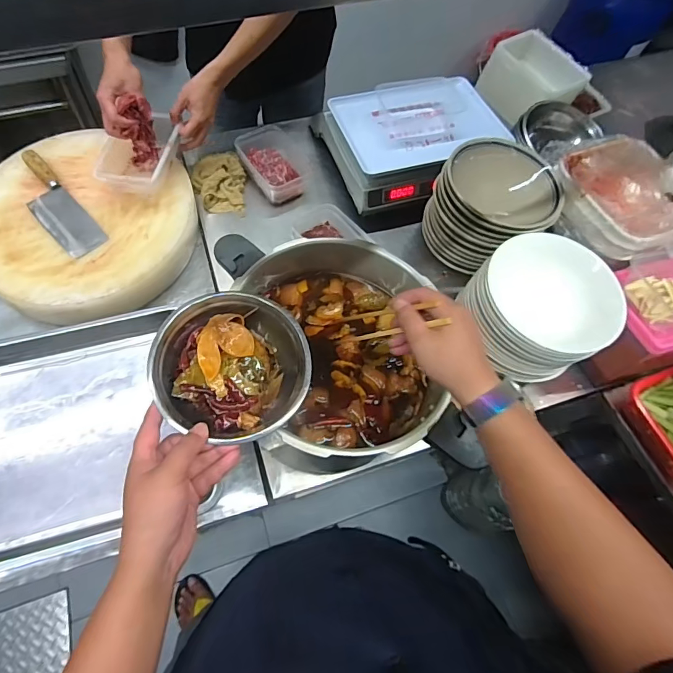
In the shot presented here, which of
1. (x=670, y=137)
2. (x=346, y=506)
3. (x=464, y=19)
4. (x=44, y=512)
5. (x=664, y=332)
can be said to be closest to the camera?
(x=44, y=512)

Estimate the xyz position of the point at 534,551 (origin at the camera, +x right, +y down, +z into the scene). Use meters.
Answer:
(0.167, 0.182, 0.430)

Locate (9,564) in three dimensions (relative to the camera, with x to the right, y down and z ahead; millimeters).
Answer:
(-463, 316, 598)

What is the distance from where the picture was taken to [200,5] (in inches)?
48.84

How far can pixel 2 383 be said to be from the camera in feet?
2.275

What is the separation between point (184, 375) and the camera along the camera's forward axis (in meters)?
0.490

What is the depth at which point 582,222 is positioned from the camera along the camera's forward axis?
767mm

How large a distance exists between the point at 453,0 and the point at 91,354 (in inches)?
98.79

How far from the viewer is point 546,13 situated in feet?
6.379

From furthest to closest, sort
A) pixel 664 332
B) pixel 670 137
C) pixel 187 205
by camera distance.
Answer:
pixel 670 137, pixel 187 205, pixel 664 332

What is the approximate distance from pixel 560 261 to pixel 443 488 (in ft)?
3.175

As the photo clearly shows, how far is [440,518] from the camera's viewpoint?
58.79 inches

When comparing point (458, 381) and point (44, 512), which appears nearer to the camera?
point (458, 381)

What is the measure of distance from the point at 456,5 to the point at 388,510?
241.6 cm

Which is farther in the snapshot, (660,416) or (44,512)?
(660,416)

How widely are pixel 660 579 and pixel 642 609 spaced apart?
0.087 ft

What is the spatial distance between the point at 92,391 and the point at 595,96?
130.7 cm

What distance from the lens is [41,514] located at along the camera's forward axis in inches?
24.52

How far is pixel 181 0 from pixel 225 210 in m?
0.950

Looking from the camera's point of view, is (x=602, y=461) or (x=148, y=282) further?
(x=602, y=461)

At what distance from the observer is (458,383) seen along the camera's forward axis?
444 mm

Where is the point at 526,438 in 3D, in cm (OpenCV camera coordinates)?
(16.8, 8.8, 43.3)

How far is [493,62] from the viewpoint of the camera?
951mm
